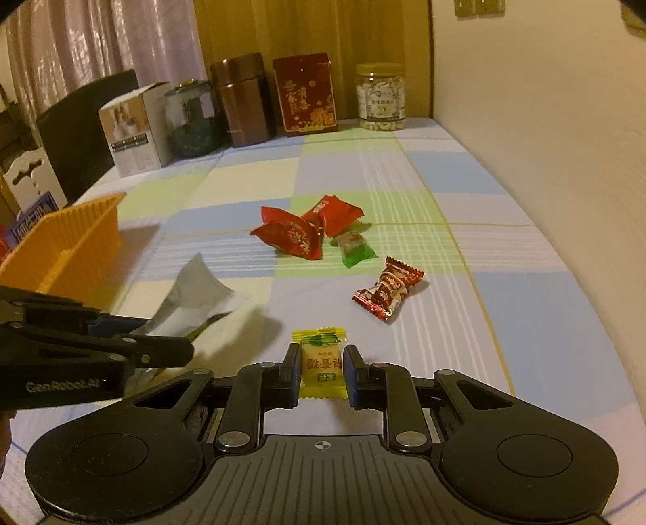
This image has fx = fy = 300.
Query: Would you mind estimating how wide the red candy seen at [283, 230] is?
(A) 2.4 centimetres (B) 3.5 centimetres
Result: B
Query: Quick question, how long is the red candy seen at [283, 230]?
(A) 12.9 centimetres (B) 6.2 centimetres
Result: B
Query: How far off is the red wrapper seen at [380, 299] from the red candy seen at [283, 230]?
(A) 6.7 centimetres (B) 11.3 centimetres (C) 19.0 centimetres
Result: B
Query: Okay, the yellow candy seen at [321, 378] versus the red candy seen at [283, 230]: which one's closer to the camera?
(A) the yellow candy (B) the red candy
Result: A
